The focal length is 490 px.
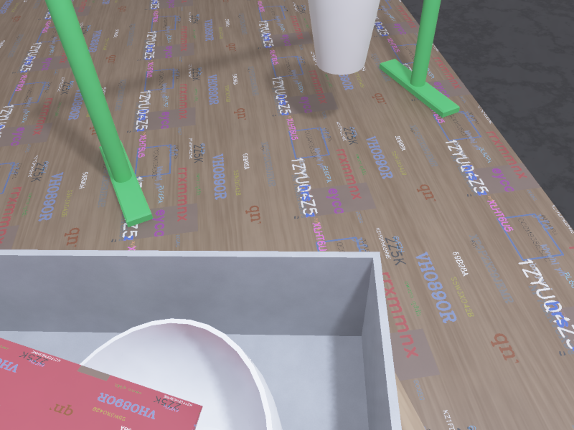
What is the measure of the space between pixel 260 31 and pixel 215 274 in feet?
2.111

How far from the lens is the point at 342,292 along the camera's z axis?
41.0 cm

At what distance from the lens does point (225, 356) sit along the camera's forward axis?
0.327 metres

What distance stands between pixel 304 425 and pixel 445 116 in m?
0.482

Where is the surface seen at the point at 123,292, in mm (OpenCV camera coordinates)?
(-141, 67, 422)

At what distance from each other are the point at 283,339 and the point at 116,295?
156 mm

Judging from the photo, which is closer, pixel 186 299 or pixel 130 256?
pixel 130 256

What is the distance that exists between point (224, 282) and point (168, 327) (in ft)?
0.283

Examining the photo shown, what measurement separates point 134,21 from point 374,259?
2.637 ft

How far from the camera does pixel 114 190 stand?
24.34 inches

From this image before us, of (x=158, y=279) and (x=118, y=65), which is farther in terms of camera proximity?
(x=118, y=65)

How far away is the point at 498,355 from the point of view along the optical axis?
444mm

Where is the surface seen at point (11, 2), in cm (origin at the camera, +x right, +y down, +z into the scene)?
(-58.9, -45.5, 104.6)

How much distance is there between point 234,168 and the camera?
0.639 metres

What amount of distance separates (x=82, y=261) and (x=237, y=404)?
17.0 cm

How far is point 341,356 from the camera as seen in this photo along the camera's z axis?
445mm

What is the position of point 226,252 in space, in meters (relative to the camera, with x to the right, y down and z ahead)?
(-0.048, 0.030, 0.384)

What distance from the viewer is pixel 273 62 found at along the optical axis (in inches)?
32.62

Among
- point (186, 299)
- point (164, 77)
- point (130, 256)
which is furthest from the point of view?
point (164, 77)

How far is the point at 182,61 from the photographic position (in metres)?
0.841

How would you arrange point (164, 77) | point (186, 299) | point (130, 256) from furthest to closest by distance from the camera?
point (164, 77) → point (186, 299) → point (130, 256)

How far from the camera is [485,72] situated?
2.492 metres
